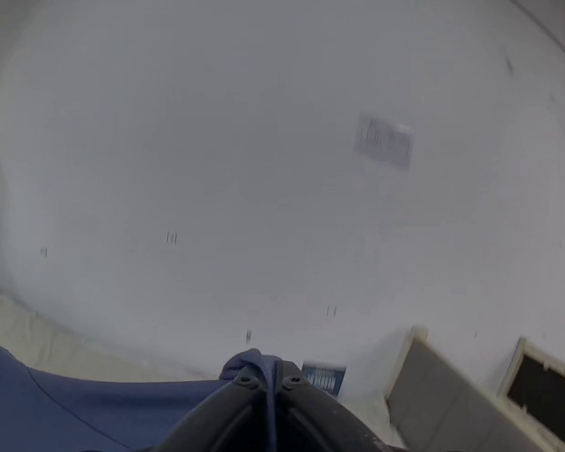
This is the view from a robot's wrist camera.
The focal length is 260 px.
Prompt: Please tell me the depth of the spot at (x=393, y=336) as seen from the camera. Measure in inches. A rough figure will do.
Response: 36 inches

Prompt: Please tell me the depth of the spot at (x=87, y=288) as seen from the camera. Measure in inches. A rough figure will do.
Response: 33 inches

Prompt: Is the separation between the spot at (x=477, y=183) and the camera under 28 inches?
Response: no

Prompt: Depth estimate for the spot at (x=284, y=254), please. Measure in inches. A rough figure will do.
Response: 35 inches

